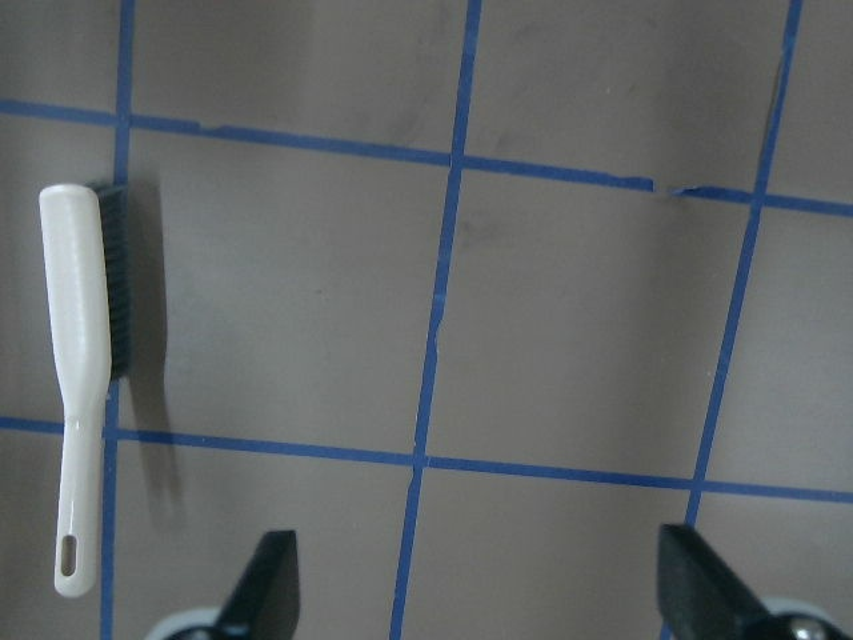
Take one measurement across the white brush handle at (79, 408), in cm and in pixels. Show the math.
Actual size ≈ 27.4 cm
Edges: (71, 184), (87, 591)
Size in pixels = sqrt((87 - 71)^2 + (591 - 184)^2) = 407 px
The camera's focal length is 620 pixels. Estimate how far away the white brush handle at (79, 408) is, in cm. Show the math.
Depth = focal length * actual size / size in pixels = 620 * 27.4 / 407 = 41.7 cm
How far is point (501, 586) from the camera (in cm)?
52.6
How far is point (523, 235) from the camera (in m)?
0.47
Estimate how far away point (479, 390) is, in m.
0.49
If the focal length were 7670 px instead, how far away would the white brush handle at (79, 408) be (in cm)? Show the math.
Depth = focal length * actual size / size in pixels = 7670 * 27.4 / 407 = 516.4 cm
